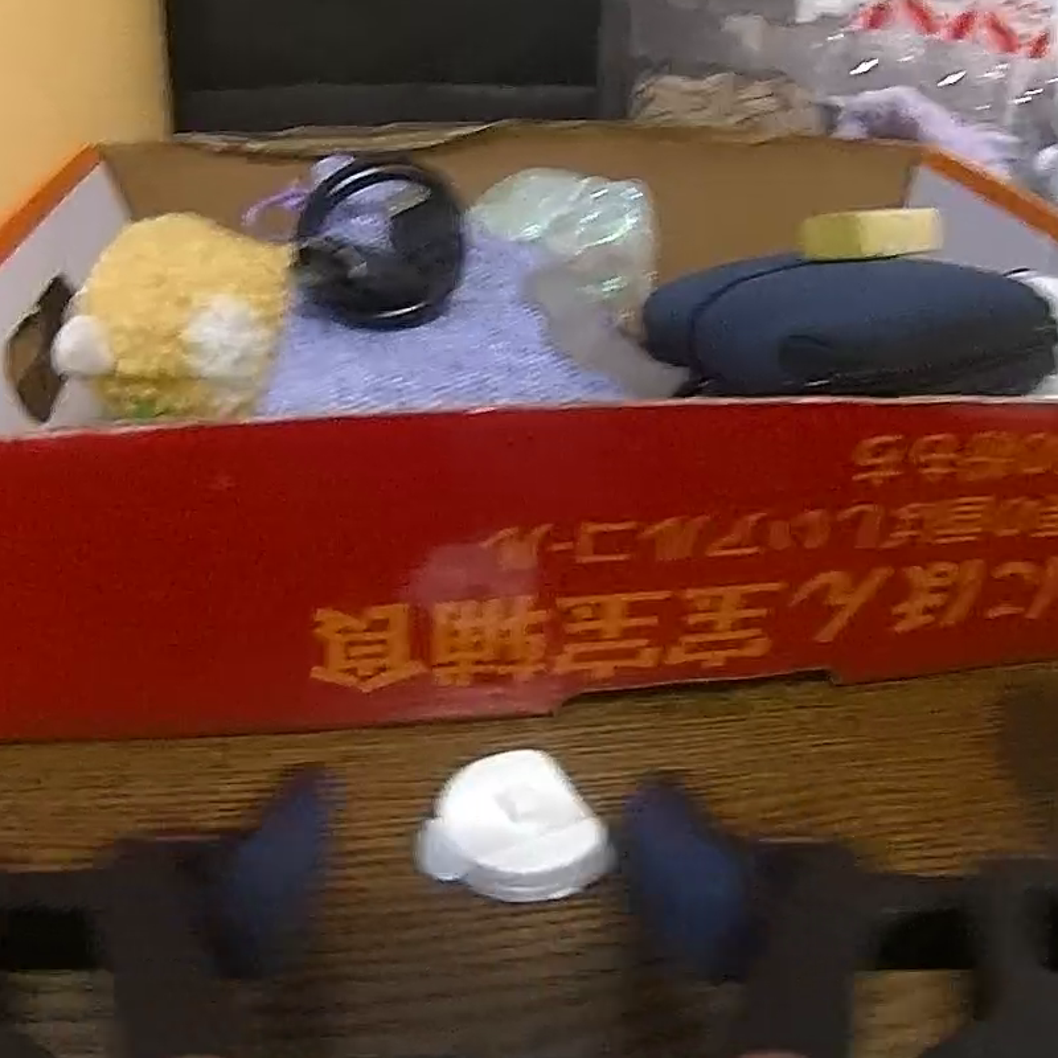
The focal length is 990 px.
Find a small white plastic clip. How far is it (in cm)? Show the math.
Pixel: (516, 843)
Endpoints: (421, 827), (606, 827)
Apparent size = 606 − 421 = 185 px
True size ≈ 3.1 cm
Depth = focal length × true size / apparent size = 990 × 3.1 / 185 = 16.6 cm
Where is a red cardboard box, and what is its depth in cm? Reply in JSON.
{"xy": [562, 568], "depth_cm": 16.5}
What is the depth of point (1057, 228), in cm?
27.7
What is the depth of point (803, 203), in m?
0.360
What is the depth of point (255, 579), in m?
0.159
